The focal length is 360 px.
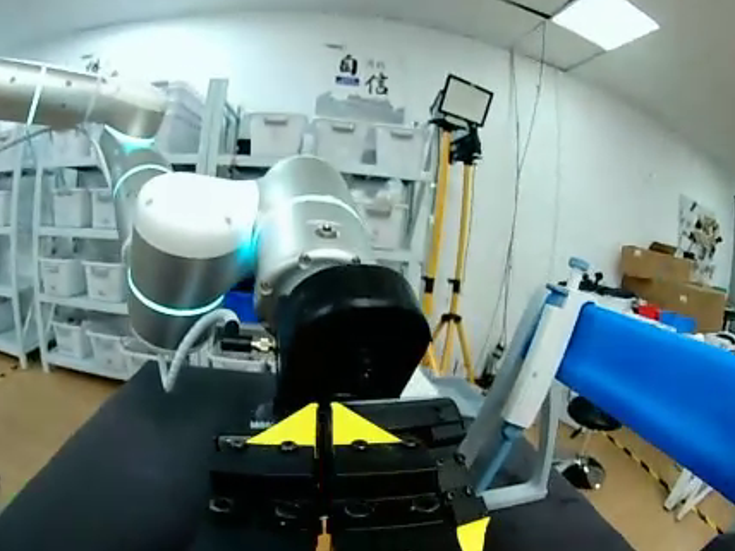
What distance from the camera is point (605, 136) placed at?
2.613 metres

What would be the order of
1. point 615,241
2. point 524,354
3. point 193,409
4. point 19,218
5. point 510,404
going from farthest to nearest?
point 615,241 > point 19,218 > point 193,409 > point 524,354 > point 510,404

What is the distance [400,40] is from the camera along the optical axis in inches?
87.54

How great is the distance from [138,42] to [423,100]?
7.169 ft

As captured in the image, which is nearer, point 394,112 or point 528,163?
point 394,112

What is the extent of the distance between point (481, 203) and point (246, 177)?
1.617 m

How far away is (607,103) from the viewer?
2.581 meters

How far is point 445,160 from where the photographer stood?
5.645 ft

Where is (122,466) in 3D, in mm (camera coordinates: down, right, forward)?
(240, -296, 327)

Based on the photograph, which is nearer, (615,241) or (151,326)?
(151,326)

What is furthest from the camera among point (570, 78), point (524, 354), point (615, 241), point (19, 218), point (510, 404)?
point (615, 241)

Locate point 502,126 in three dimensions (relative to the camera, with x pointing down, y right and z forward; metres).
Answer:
(-1.110, 1.037, 2.436)

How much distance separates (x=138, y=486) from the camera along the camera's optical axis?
0.998 ft

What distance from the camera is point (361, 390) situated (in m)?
0.175

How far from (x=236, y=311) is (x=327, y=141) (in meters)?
0.978

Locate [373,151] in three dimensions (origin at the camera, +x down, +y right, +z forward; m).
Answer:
(-0.661, 0.041, 1.867)

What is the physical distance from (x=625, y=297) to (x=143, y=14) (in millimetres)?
3906

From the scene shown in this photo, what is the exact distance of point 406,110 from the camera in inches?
90.73

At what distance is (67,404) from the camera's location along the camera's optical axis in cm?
141.2

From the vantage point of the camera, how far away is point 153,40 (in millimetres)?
1911

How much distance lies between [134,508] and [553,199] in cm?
301.9

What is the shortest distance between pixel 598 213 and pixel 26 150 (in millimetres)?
4427

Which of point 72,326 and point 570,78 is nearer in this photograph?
point 72,326
